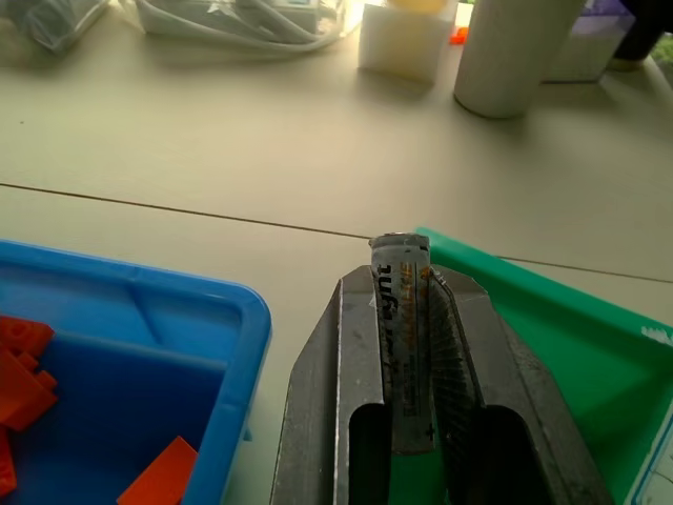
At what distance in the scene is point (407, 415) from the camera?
0.085m

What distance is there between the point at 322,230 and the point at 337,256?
2.2cm

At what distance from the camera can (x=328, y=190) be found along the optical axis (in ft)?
0.948

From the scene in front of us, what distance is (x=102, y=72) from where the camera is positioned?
348 millimetres

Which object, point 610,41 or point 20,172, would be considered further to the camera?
point 610,41

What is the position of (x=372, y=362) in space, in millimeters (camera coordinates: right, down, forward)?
(6, 17, 63)

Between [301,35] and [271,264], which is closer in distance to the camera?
[271,264]

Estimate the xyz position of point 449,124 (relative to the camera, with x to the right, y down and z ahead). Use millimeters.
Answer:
(100, -107, 351)

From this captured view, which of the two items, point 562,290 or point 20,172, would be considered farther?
point 20,172

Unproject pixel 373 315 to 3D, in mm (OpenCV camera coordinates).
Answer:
(7, 11, 73)

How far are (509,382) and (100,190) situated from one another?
10.97 inches

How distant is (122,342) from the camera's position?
0.204 metres

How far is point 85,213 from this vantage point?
255mm

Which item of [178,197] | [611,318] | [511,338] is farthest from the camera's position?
[178,197]

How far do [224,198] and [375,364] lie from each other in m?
0.231

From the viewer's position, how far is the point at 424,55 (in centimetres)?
37.3

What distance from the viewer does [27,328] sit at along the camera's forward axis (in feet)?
0.637

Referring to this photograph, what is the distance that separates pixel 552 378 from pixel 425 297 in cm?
3.3

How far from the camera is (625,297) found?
0.837 ft

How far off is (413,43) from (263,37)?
14.0cm

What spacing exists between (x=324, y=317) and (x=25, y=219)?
0.252 m

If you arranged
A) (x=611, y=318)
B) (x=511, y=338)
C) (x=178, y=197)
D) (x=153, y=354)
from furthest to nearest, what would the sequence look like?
(x=178, y=197) > (x=153, y=354) > (x=611, y=318) > (x=511, y=338)

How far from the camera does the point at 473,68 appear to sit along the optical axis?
0.350 meters
